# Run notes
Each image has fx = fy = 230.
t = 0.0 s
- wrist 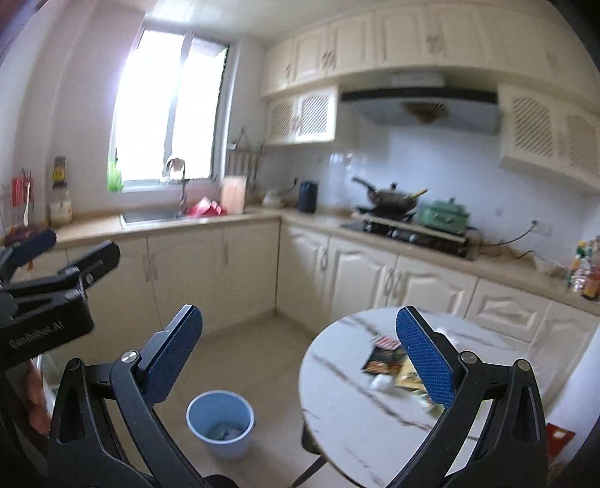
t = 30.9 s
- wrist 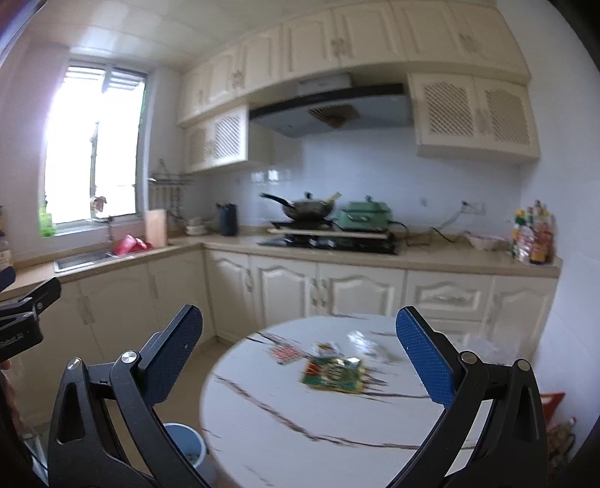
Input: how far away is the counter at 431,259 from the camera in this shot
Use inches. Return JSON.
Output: {"value_in": 33.2}
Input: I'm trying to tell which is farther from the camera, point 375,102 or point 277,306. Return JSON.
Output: {"value": "point 277,306"}
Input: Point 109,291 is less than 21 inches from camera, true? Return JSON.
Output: {"value": false}
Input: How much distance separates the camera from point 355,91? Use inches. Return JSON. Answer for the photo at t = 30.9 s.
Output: {"value_in": 35.8}
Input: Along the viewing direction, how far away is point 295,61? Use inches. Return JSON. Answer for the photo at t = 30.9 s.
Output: {"value_in": 41.2}
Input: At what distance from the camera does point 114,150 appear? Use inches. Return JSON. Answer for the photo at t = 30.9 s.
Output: {"value_in": 51.9}
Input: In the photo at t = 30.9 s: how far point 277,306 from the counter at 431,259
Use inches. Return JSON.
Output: {"value_in": 31.5}
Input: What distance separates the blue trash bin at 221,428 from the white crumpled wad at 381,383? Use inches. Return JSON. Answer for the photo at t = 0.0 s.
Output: {"value_in": 29.1}
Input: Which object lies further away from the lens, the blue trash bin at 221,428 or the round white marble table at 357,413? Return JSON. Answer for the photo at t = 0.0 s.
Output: {"value": "blue trash bin"}
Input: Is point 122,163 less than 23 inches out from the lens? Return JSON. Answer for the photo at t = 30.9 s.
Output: {"value": false}
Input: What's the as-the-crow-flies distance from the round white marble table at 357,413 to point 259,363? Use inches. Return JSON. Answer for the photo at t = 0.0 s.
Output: {"value_in": 41.5}
